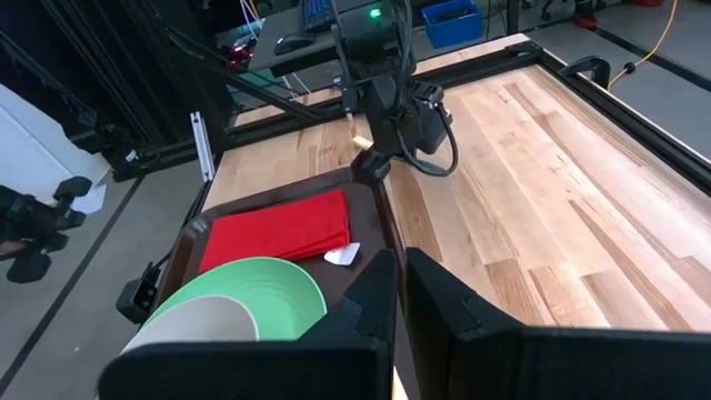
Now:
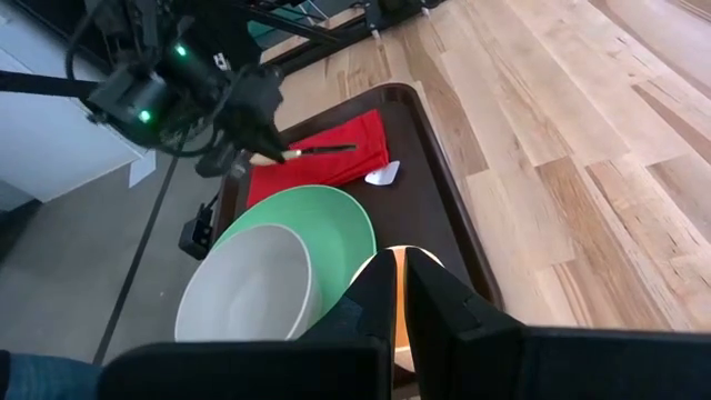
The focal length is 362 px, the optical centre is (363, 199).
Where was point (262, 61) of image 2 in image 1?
[237, 124]
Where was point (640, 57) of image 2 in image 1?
[575, 176]
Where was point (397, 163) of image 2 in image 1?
[357, 245]
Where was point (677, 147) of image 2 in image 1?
[604, 261]
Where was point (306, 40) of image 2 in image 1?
[282, 112]
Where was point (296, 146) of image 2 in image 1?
[260, 213]
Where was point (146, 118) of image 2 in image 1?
moved
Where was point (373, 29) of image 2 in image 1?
[348, 112]
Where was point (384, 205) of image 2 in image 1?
[340, 285]
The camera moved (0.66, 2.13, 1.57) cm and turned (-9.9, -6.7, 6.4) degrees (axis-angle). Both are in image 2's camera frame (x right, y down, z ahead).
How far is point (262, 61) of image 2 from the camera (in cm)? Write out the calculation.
In image 1: (237, 124)
Lens distortion: small
With the camera's turn undone = (237, 124) rotated by (9.9, 6.7, -6.4) degrees = (267, 72)
Disparity in y = 72 − 61 = 11 px
Pixels from centre = 72 − 199 = -127 px
Depth = (focal length × move down − pixels from centre × move ahead) / disparity = (362 × 2.13 − (-127) × 1.57) / 11 = (771.06 − (-199.39)) / 11 = 970.45 / 11 = 88.2 cm
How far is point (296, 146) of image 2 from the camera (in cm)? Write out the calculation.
In image 1: (260, 213)
Lens distortion: small
With the camera's turn undone = (260, 213) rotated by (9.9, 6.7, -6.4) degrees = (303, 160)
Disparity in y = 160 − 146 = 14 px
Pixels from centre = 160 − 199 = -39 px
Depth = (focal length × move down − pixels from centre × move ahead) / disparity = (362 × 2.13 − (-39) × 1.57) / 14 = (771.06 − (-61.23)) / 14 = 832.29 / 14 = 59.4 cm
